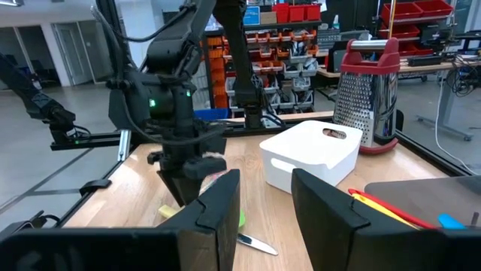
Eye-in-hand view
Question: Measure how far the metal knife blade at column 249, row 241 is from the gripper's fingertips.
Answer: Around 0.282 metres.

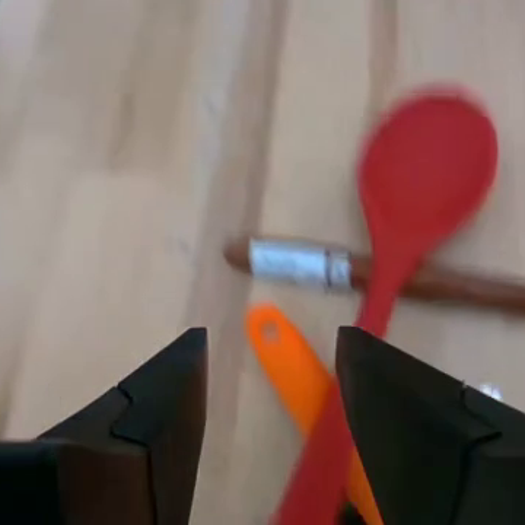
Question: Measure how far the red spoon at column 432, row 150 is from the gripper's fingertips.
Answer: Around 0.098 metres.

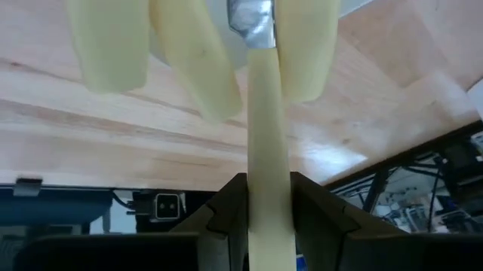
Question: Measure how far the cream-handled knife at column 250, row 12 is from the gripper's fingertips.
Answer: Around 0.072 metres.

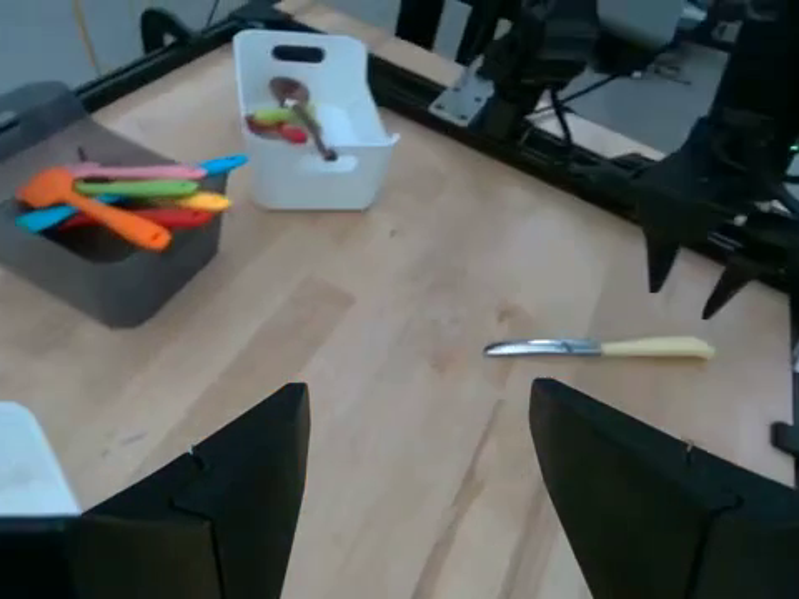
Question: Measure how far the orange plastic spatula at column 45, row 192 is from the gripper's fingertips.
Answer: Around 0.437 metres.

